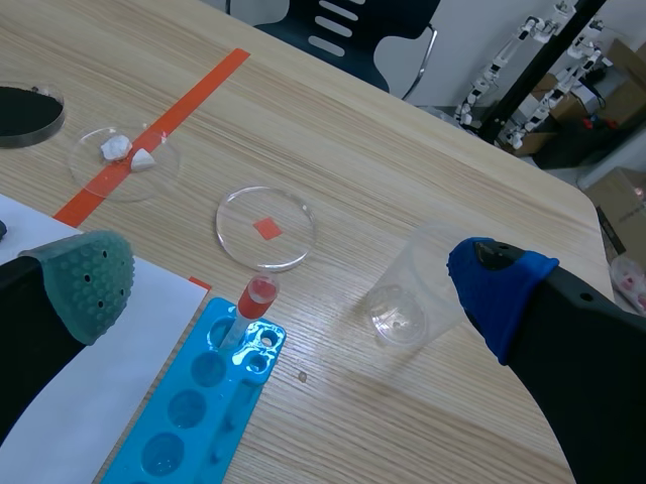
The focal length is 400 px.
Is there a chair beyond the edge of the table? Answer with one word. Yes
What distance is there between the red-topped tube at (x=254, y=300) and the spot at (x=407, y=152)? 370 mm.
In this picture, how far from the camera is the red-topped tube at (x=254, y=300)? 161 mm.
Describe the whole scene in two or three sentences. Two dark gripper fingers, one with a green tip and one with a blue covering, reach over a light wooden table. On the table are a blue rack holding a tube with a red top, a clear cup, shallow round dishes, a white sheet and strips of red-orange tape. A dark chair, cardboard boxes and some white jointed equipment on a black post are in the background.
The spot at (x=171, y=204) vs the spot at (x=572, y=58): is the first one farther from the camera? No.
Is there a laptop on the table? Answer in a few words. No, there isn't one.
